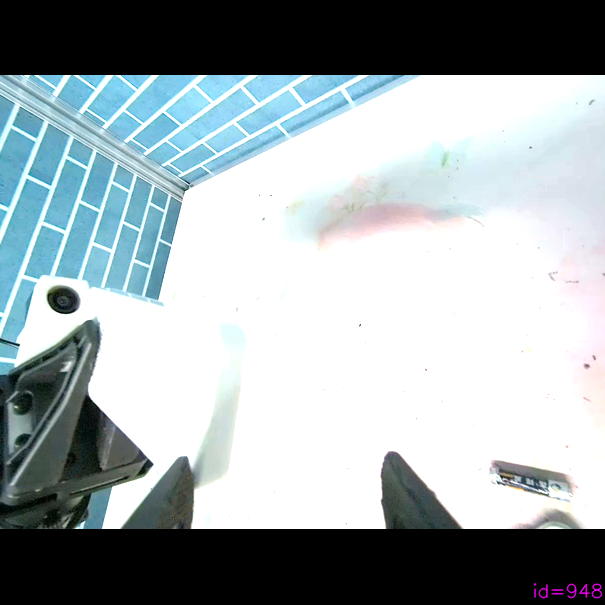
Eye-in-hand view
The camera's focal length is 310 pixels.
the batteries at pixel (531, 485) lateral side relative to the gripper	Right
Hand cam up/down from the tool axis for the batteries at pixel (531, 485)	Down
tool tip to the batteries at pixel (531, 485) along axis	7 centimetres
